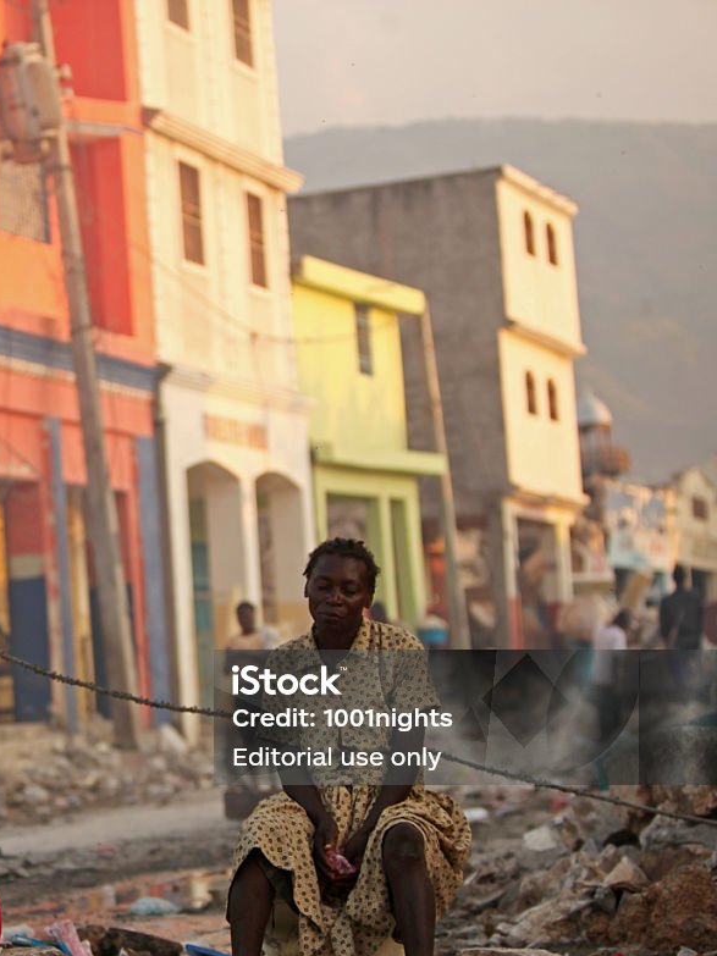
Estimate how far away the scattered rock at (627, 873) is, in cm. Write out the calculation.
Endpoints: (629, 856), (603, 887)
True size ≈ 15.6 cm
Apparent size = √((629 − 603)² + (887 − 856)²) = 40 px
Focal length ≈ 4180 px
Depth = focal length × true size ÷ apparent size = 4180 × 15.6 ÷ 40 = 1630.2 cm
